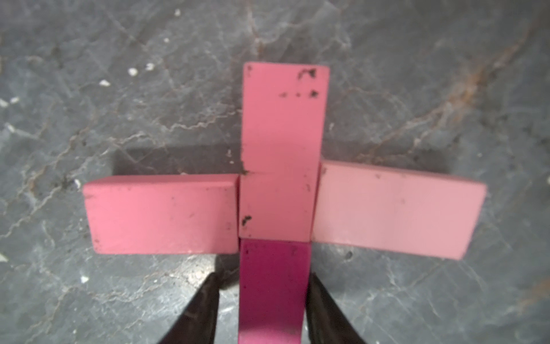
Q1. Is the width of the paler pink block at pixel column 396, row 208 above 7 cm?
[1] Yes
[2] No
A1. [2] No

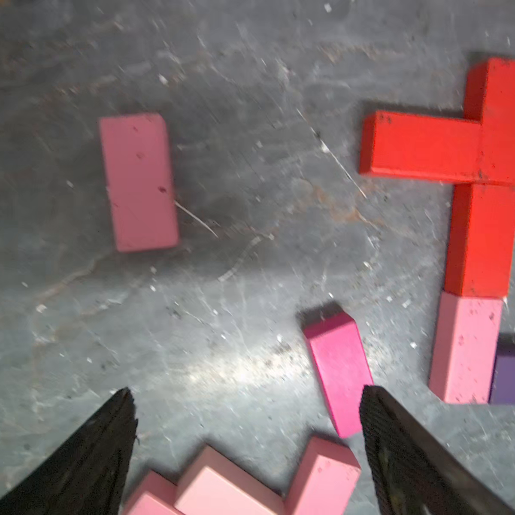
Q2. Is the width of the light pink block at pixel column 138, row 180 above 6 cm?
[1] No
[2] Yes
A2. [1] No

